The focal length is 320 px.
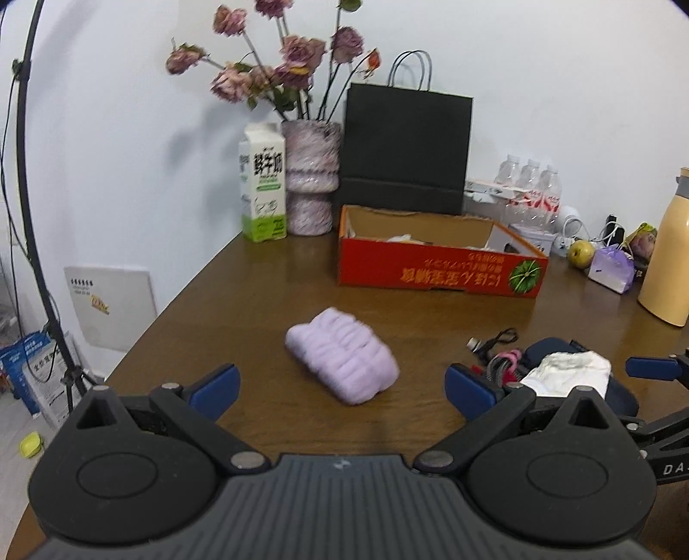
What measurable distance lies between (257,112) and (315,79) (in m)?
0.156

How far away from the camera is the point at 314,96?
2.080 ft

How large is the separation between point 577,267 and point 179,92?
3.477ft

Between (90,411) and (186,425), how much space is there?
0.113 feet

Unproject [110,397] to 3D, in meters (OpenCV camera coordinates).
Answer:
(-0.070, 0.033, 0.074)

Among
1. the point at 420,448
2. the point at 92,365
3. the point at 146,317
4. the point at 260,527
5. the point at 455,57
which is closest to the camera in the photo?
the point at 260,527

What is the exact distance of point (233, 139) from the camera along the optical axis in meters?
0.679

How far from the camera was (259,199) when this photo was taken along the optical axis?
1.900 ft

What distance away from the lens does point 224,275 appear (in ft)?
1.530

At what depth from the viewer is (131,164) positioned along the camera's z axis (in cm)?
69.6

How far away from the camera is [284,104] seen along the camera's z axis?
54.4cm

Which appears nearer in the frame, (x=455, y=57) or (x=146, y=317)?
(x=455, y=57)

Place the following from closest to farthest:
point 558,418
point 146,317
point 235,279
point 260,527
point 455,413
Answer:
point 260,527 → point 558,418 → point 455,413 → point 235,279 → point 146,317

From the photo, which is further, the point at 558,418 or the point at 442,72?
the point at 442,72

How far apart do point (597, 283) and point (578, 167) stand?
0.354 metres

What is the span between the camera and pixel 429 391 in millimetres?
269

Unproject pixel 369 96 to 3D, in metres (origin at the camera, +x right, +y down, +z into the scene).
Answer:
(0.053, -0.372, 0.547)

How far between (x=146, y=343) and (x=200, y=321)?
7.2 cm

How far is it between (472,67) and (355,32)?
1.090 ft

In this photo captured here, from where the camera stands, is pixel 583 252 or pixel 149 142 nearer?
pixel 583 252

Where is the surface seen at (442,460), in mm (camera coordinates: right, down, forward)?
(21, 37, 59)

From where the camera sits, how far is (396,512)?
44mm

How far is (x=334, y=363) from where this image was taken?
0.244 m
